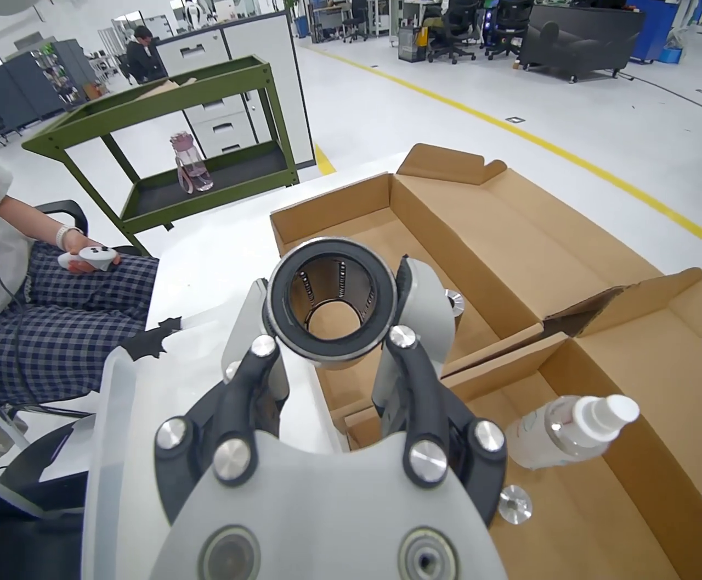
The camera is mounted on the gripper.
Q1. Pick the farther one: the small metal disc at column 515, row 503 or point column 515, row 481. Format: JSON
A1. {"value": "point column 515, row 481"}

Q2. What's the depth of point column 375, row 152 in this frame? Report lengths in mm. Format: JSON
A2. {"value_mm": 1914}

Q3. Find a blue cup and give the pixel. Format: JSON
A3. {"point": null}

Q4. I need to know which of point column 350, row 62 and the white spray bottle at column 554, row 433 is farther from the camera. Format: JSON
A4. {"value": "point column 350, row 62"}

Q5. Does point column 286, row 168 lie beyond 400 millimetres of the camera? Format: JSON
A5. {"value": true}

